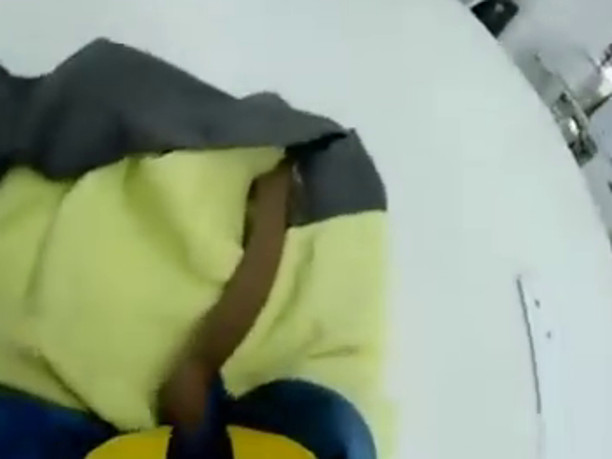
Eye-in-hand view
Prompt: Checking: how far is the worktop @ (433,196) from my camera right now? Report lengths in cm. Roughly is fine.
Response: 29 cm.

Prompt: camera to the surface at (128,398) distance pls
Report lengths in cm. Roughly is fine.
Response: 11 cm from the camera.

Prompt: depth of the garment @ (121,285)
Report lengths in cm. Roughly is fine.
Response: Around 14 cm.

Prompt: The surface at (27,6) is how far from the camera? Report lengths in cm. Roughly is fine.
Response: The camera is 20 cm from the surface at (27,6).

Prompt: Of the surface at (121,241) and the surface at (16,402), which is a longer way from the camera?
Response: The surface at (121,241).

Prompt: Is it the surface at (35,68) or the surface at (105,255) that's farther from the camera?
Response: The surface at (35,68) is farther.

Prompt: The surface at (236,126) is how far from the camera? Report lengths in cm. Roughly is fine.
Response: Approximately 18 cm.

